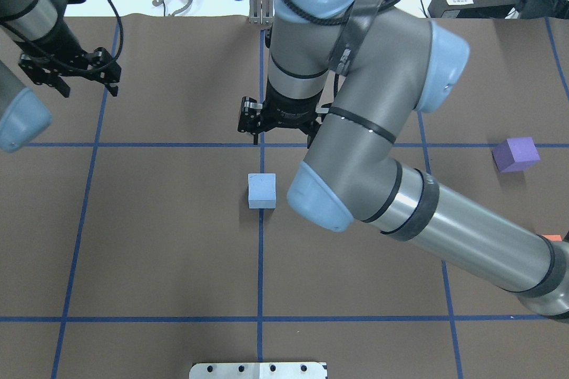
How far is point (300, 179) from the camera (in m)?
0.375
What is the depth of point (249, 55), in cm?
99.1
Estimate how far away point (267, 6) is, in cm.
98.4
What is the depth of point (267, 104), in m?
0.507
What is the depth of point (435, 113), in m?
0.936
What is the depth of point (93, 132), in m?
0.901
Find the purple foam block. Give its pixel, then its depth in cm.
(513, 153), 83.5 cm
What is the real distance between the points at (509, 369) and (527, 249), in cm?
48.0
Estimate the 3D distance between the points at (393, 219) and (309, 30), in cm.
20.5
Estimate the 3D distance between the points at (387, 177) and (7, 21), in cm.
50.8
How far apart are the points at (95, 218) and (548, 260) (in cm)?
81.8
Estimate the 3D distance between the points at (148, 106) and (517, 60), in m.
0.988
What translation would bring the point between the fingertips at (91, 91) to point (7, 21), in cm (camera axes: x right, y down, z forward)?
-0.5, -3.5, -21.0
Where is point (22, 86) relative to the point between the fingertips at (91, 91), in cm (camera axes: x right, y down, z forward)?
2.6, 5.4, -22.7
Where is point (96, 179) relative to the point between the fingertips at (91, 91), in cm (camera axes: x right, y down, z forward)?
-7.4, 15.7, 17.9
